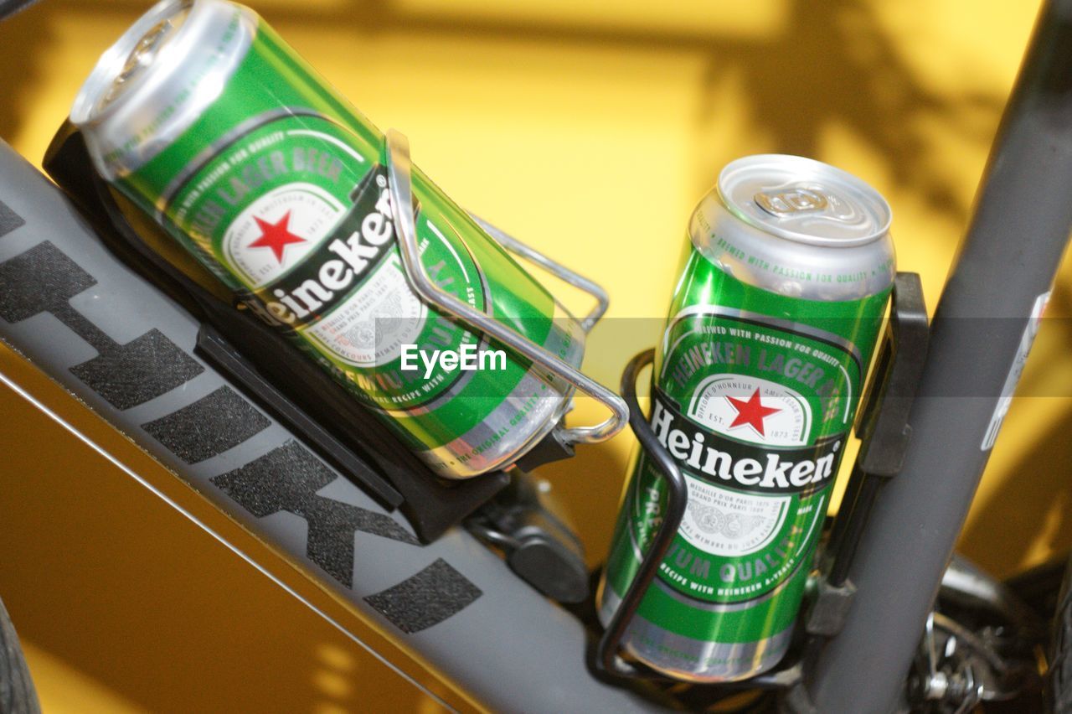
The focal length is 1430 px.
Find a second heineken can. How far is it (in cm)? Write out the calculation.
Location: (754, 413)
Endpoints: (689, 679), (810, 160)
Apparent span = sqrt((810 - 689)**2 + (679 - 160)**2) = 533 px
True span ~ 16.9 cm
Distance = focal length * true span / apparent span = 1430 * 16.9 / 533 = 45.3 cm
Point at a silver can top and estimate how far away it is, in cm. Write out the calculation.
Location: (796, 230)
Endpoints: (700, 204), (893, 253)
Apparent span = sqrt((893 - 700)**2 + (253 - 204)**2) = 199 px
True span ~ 6.0 cm
Distance = focal length * true span / apparent span = 1430 * 6.0 / 199 = 43.1 cm
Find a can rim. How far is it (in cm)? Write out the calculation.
Location: (807, 173)
Endpoints: (719, 177), (891, 219)
Apparent span = sqrt((891 - 719)**2 + (219 - 177)**2) = 177 px
True span ~ 5.6 cm
Distance = focal length * true span / apparent span = 1430 * 5.6 / 177 = 45.2 cm
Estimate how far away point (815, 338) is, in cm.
43.1
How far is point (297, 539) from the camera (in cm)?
46.9
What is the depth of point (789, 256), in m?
0.421
